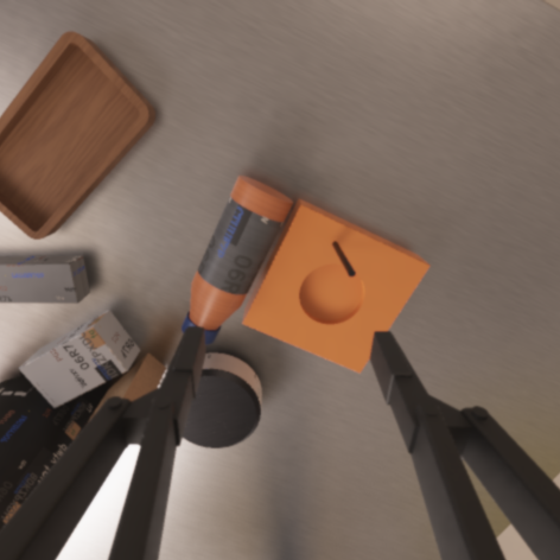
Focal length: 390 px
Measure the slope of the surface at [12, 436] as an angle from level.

Around 90°.

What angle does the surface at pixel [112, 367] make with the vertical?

Around 90°.

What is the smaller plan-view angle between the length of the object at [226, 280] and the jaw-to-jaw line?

Around 65°.

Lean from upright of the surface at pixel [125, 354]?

Around 0°.

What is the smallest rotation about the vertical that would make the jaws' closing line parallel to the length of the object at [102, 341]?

Around 31°.

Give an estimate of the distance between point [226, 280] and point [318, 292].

Around 76mm.

